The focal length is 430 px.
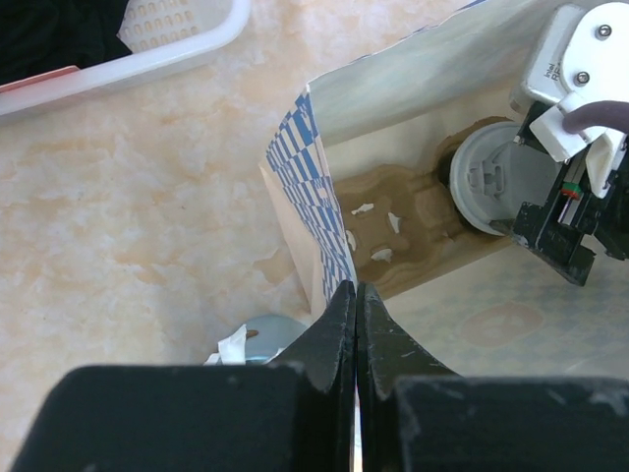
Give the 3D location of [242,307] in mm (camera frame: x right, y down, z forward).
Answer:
(-67, 67, 407)

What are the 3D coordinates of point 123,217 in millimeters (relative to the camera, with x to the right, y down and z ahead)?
(-173, -17, 405)

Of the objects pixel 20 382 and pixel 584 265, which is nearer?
pixel 584 265

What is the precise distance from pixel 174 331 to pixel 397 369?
365mm

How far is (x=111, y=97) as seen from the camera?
1.339 feet

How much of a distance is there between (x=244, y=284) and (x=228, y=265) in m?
0.023

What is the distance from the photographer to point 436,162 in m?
0.407

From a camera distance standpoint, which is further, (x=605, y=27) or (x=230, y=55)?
(x=230, y=55)

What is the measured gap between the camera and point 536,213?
209mm

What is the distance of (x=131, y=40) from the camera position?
1.321 ft

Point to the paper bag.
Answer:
(313,197)

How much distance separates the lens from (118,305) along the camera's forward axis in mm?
402

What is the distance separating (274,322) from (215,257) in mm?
85

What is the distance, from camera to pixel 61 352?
0.399 m

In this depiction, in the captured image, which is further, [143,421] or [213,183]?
[213,183]

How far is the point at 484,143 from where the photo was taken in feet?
1.028

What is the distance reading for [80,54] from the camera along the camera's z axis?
14.02 inches

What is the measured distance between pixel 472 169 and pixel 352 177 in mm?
127
